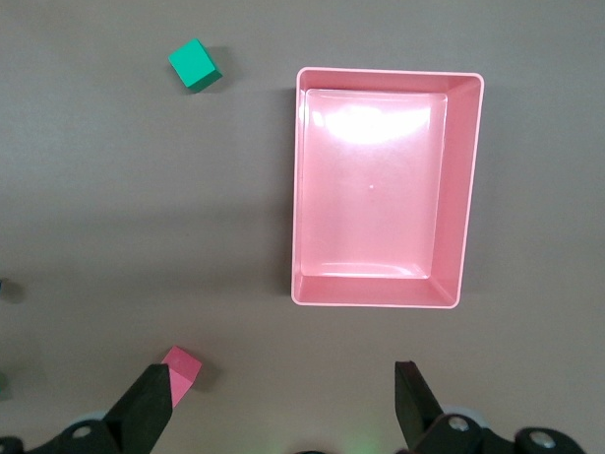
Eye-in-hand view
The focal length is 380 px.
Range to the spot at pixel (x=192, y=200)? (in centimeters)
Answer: 61.6 cm
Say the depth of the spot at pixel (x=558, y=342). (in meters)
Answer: 0.653 m
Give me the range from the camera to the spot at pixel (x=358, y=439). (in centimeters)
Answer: 70.0 cm
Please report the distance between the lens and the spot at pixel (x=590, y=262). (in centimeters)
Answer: 62.2 cm
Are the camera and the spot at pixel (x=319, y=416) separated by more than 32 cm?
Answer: yes
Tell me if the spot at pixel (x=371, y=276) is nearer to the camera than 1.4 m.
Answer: yes
